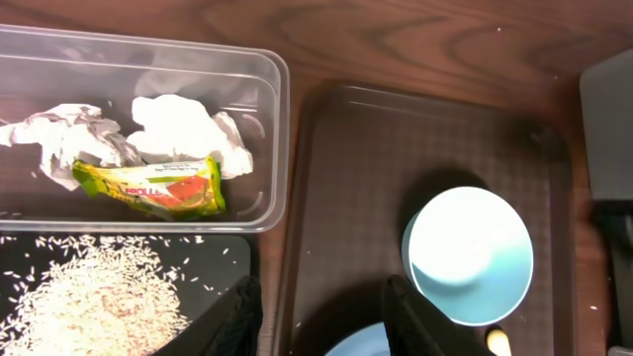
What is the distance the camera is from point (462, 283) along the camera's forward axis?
12.75 inches

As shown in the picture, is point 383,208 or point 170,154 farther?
point 383,208

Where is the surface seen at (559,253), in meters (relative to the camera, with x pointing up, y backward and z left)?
(-0.082, -0.346, -0.260)

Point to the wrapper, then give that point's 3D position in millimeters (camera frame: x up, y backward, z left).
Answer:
(148, 186), at (-6, -260, 139)

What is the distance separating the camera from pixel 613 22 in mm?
418

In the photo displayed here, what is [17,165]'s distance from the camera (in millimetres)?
286

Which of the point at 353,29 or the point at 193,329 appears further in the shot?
the point at 353,29

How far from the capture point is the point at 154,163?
0.281m

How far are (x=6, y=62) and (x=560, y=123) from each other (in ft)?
1.840

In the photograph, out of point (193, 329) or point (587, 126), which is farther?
point (587, 126)

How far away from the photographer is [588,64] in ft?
1.313

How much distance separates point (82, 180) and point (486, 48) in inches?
17.30

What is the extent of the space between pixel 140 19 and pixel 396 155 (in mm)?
300

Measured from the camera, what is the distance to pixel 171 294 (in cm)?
28.4

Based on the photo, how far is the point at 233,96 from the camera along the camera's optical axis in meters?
0.301

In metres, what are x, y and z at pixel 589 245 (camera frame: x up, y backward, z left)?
(-0.075, -0.356, -0.303)

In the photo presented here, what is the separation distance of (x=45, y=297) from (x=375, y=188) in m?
0.310

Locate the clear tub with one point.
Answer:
(272,99)

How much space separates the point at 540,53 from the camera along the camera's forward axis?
392mm
